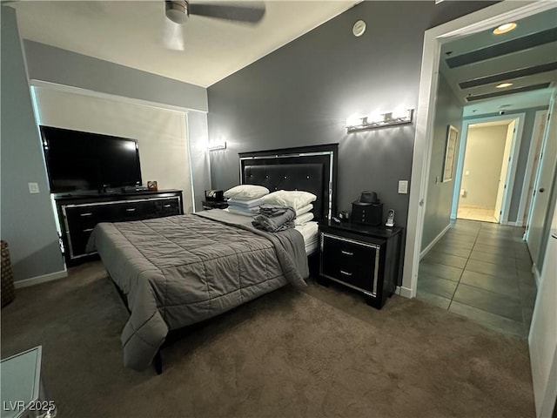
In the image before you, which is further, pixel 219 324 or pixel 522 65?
pixel 522 65

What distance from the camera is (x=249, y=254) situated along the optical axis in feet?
6.32

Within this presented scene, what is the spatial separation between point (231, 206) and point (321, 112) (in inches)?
70.8

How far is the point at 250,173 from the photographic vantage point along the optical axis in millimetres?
3957

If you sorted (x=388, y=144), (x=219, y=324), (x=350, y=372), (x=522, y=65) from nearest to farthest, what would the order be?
1. (x=350, y=372)
2. (x=219, y=324)
3. (x=388, y=144)
4. (x=522, y=65)

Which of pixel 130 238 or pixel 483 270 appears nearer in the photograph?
pixel 130 238

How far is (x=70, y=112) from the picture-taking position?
3422mm

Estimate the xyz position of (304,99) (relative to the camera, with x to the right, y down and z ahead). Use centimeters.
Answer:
(35, -149, 308)

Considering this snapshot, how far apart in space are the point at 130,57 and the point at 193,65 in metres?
0.91

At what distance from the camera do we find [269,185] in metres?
3.60

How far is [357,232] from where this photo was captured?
2.27m

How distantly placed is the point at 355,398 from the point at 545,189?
13.5 feet

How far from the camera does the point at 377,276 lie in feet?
6.93

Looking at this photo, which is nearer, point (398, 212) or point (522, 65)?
point (398, 212)

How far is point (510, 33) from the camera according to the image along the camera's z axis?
7.32 feet

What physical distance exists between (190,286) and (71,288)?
6.92ft

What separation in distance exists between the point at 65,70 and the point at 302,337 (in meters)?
4.67

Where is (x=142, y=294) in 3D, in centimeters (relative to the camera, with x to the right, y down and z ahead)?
(-82, 52, 136)

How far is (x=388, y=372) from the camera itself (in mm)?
1504

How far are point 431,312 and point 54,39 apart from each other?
217 inches

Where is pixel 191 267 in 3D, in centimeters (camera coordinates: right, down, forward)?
(-62, 42, 160)

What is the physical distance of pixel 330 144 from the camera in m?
2.85

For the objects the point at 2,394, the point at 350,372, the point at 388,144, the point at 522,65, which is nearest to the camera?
the point at 2,394
